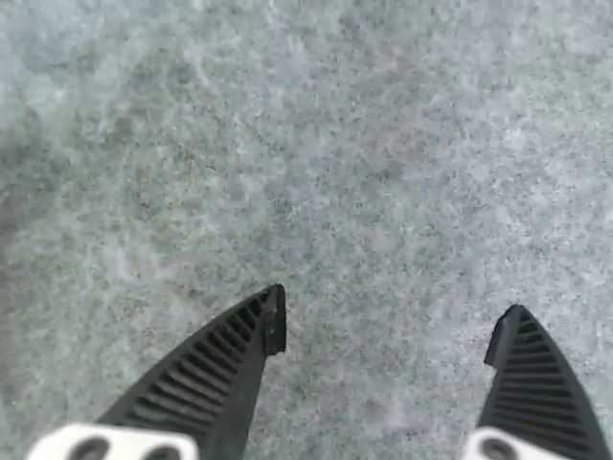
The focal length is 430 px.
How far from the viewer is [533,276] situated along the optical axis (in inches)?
6.15

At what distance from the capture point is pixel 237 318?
0.358ft

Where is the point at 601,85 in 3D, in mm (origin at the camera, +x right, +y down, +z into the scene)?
(114, -53, 166)

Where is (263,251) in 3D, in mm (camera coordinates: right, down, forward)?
(-12, 8, 141)

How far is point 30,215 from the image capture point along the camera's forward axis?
0.131 m

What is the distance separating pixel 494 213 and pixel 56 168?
145 millimetres

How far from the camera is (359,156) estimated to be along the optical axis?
14.9 cm

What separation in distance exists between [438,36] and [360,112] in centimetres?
4.1

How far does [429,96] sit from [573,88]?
58 millimetres

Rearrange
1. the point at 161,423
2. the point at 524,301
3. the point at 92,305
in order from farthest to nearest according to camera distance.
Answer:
the point at 524,301, the point at 92,305, the point at 161,423

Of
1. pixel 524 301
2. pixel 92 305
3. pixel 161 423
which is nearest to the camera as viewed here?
pixel 161 423

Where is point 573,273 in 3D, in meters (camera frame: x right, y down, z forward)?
(0.099, 0.017, 0.159)

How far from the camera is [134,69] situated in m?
0.138

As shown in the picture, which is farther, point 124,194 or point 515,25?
point 515,25

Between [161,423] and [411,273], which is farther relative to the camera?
[411,273]

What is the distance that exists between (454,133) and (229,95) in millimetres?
79

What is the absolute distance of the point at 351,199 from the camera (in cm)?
14.7

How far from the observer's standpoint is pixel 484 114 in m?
0.157

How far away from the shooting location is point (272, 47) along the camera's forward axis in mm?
146

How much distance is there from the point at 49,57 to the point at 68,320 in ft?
0.266

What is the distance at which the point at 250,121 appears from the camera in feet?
0.470

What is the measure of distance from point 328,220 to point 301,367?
4.8 centimetres
